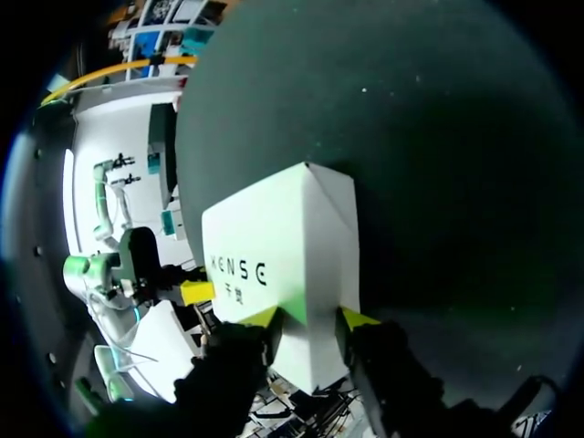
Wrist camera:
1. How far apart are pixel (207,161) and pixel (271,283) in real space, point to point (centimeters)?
Approx. 30.7 centimeters
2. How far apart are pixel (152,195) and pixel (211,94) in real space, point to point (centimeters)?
Approx. 285.8 centimeters
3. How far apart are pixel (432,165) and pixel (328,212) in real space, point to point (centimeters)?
Approx. 6.4 centimeters
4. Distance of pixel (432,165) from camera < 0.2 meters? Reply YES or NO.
YES
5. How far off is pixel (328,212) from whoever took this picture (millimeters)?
Approx. 95 millimeters
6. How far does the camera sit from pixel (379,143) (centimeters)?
Approx. 10.0 centimeters
